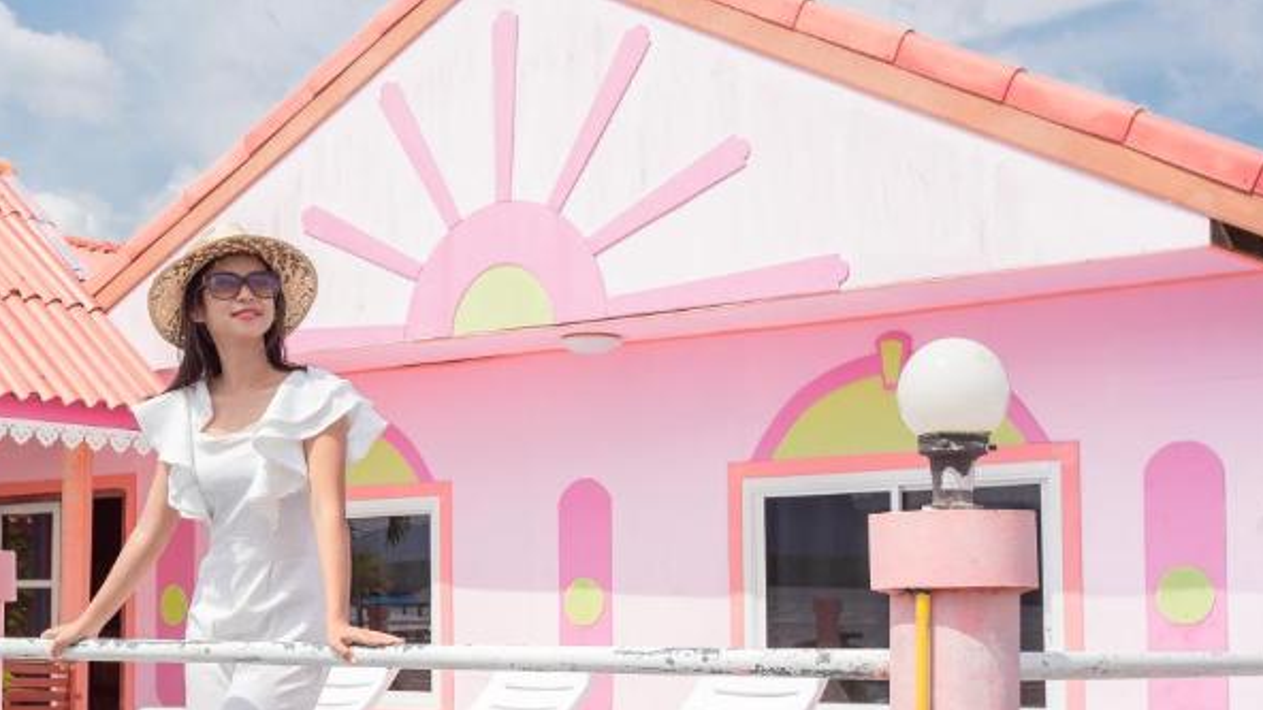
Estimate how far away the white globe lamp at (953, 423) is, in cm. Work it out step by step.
Edge pixels: (953, 336), (953, 508)
True span ≈ 39.7 cm
Span in the image = 508 - 336 = 172 px
Focal length ≈ 2040 px
Depth = focal length * true span / span in the image = 2040 * 39.7 / 172 = 470.9 cm
